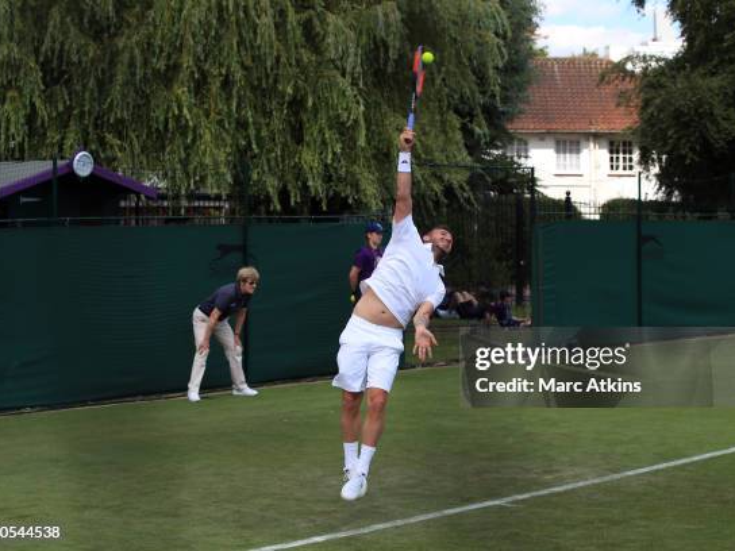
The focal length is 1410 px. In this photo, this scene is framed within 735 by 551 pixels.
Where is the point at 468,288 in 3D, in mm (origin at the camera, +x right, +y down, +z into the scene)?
(1564, 199, 21935)

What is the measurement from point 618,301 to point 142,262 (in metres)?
9.74

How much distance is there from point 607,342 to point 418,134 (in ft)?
19.6

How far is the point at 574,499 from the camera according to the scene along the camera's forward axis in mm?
10014

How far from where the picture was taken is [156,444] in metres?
12.9

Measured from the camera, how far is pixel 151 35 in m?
23.7

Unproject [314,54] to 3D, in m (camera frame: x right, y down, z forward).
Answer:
(-0.94, -3.91, 25.01)

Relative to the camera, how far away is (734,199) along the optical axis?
24.7 meters

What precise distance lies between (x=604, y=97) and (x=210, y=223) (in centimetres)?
5645

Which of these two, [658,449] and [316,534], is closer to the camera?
[316,534]

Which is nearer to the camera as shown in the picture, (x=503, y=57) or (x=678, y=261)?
(x=678, y=261)

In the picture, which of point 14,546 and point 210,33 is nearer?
point 14,546

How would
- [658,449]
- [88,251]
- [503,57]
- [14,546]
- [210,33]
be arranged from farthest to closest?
[503,57] → [210,33] → [88,251] → [658,449] → [14,546]

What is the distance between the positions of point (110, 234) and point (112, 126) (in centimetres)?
870

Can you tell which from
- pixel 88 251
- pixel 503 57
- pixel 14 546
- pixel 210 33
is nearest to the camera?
pixel 14 546

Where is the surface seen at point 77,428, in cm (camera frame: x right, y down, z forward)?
(-289, 153, 1411)

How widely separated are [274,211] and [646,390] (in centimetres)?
1062

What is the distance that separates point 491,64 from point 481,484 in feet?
60.9

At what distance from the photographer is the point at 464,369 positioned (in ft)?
64.6

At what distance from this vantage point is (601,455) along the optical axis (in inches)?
476

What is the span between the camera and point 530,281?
72.9ft

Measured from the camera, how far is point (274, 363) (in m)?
18.3

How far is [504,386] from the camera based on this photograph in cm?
1695
